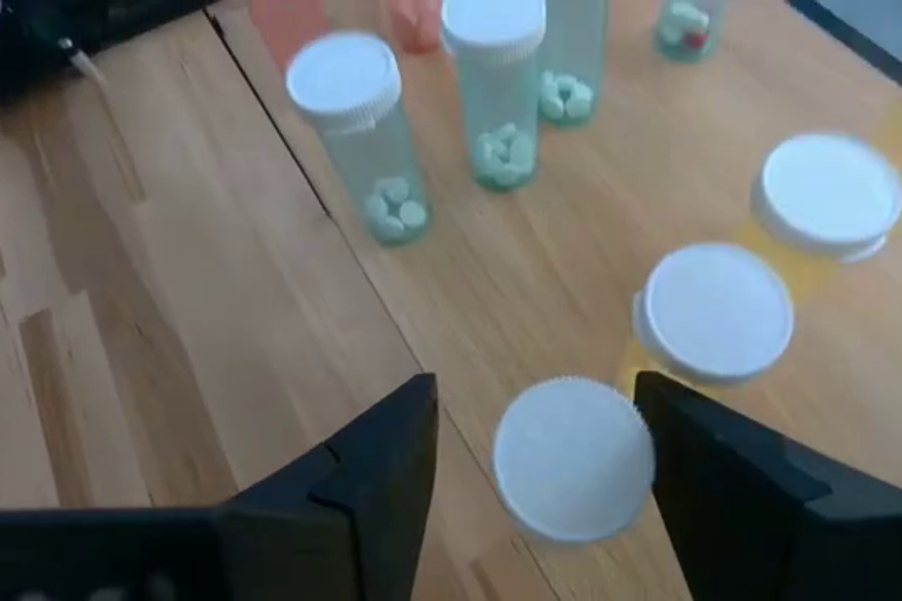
(1) What's the camera depth reading for the upright yellow bottle located at (578, 459), in centimeters?
Solution: around 8.3 centimetres
(2) The gripper needs to line up with the upright yellow bottle located at (578, 459); what side-to-side move does that take, in centimeters?
Solution: right by 0.3 centimetres
